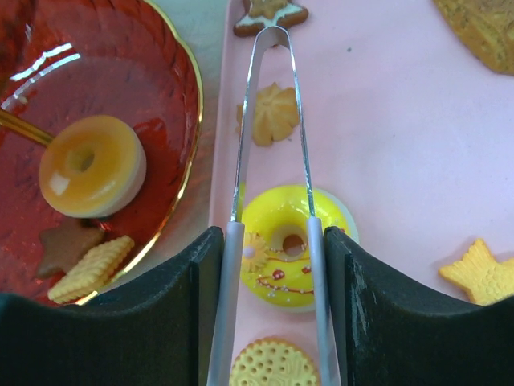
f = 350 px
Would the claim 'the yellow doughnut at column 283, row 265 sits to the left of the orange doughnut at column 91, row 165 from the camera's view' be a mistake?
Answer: Yes
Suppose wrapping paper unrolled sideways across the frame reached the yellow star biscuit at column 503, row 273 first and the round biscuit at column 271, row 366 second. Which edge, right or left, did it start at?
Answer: Right
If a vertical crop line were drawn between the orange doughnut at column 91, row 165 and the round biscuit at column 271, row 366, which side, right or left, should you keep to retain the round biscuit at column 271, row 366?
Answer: Right
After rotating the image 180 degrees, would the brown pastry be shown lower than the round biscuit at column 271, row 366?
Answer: Yes
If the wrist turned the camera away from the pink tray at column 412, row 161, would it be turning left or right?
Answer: Left
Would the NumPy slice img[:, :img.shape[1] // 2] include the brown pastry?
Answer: No
